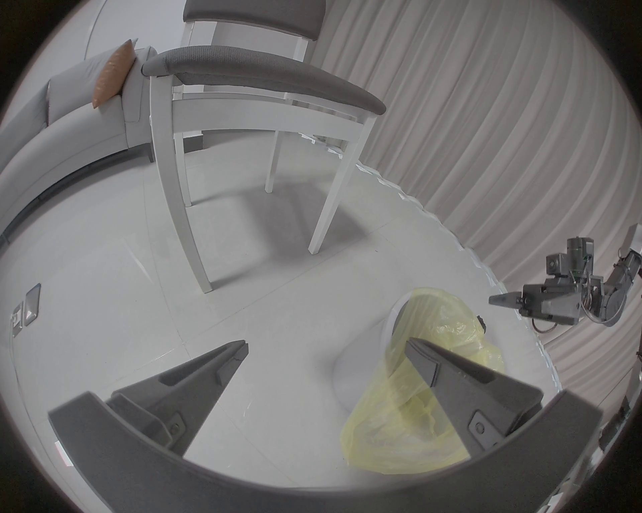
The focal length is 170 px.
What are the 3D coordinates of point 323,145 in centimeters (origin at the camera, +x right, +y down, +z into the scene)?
(1.9, -111.9, 154.2)

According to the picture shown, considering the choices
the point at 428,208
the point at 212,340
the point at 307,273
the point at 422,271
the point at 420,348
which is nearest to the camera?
the point at 420,348

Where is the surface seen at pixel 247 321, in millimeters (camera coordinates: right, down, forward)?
(-171, 151, 370)

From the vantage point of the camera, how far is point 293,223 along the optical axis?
24.98 inches

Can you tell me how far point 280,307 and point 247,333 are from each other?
0.334ft

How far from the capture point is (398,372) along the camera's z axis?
158 millimetres

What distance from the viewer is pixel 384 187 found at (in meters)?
1.234

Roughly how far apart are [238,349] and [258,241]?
1.587 ft

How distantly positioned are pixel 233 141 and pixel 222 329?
1276mm

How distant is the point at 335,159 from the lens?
131.0 centimetres

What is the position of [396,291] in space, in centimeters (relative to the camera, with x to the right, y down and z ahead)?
(26.6, 12.2, 57.6)

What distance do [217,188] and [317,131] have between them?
23.49 inches

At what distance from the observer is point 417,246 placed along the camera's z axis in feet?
2.704

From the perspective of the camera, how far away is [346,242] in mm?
658

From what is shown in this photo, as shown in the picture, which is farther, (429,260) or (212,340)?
(429,260)

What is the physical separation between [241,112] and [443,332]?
421mm

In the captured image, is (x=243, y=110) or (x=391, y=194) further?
(x=391, y=194)

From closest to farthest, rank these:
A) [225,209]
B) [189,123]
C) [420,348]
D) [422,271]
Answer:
[420,348]
[189,123]
[225,209]
[422,271]

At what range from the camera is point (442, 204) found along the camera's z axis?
3.632ft

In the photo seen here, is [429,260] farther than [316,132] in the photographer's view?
Yes

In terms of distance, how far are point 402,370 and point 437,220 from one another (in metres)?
1.338

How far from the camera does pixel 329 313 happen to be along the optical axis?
0.449m

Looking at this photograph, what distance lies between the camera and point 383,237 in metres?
0.764
